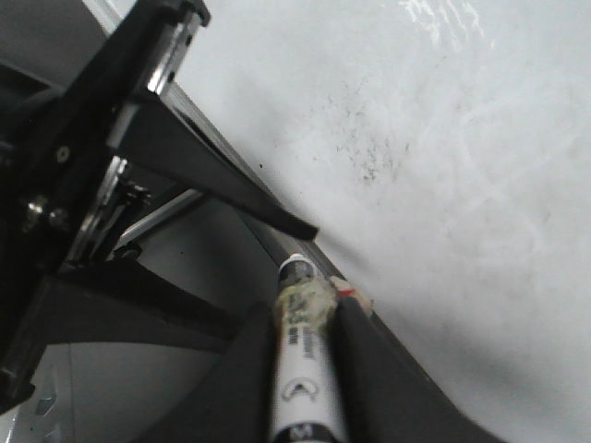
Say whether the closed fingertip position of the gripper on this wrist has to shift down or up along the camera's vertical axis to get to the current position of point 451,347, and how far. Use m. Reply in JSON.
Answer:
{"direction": "down", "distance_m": 0.029}

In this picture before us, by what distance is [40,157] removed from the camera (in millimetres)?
136

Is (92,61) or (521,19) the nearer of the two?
(92,61)

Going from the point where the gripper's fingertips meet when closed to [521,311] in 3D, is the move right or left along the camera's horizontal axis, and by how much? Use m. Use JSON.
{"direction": "right", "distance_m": 0.087}

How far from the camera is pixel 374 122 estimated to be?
0.712 feet

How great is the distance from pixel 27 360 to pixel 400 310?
15.5 cm

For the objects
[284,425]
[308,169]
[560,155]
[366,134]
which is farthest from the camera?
[308,169]

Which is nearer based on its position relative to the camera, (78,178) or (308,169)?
(78,178)

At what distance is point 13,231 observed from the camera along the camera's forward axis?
13.3 centimetres

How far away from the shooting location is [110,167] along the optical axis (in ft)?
0.52

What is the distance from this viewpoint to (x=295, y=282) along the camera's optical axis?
12.7cm

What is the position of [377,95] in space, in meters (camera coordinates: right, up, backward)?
(0.037, 0.055, -0.214)

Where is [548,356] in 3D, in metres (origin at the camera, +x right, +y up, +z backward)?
(0.095, -0.056, -0.175)

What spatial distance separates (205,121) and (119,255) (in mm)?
155

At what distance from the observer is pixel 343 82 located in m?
0.23

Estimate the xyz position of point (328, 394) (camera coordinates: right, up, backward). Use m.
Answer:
(0.005, -0.029, -0.072)

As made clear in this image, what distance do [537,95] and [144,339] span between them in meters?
0.16

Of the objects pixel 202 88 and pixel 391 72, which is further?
pixel 202 88

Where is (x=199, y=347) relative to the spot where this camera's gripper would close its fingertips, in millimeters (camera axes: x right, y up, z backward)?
(-33, -12, -28)

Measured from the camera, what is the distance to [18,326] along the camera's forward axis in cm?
14.1

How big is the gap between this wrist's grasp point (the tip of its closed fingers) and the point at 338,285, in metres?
0.03

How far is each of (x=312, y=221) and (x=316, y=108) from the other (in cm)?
6.2

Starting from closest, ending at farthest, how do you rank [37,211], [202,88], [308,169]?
[37,211] → [308,169] → [202,88]

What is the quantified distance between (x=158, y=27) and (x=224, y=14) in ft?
0.49

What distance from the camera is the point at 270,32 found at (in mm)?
262

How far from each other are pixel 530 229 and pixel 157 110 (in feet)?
0.46

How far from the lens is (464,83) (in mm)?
184
